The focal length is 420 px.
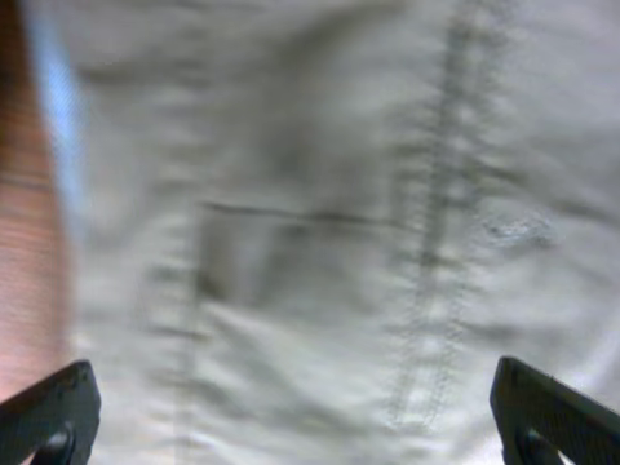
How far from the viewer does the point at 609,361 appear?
0.188m

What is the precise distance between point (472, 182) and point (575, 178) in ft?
0.142

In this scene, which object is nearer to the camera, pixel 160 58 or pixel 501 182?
pixel 160 58

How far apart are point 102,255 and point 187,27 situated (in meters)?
0.081

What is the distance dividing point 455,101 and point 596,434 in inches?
4.55

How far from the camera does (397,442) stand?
7.13 inches

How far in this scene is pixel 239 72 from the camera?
136 mm

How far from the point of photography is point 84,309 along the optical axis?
0.146 meters

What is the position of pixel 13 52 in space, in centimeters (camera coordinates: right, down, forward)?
(-9.0, -5.5, 12.4)

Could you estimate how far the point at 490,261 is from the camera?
0.167m

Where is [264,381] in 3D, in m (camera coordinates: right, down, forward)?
(-0.018, 0.059, 0.164)

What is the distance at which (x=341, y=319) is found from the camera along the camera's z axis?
0.163m

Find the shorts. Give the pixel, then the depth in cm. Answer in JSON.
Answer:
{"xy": [401, 193], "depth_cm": 15.5}

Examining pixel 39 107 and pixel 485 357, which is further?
pixel 485 357

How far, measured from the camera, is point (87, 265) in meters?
0.143

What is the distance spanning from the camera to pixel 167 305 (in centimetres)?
15.1

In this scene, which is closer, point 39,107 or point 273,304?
point 39,107

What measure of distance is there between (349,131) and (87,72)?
0.284 ft
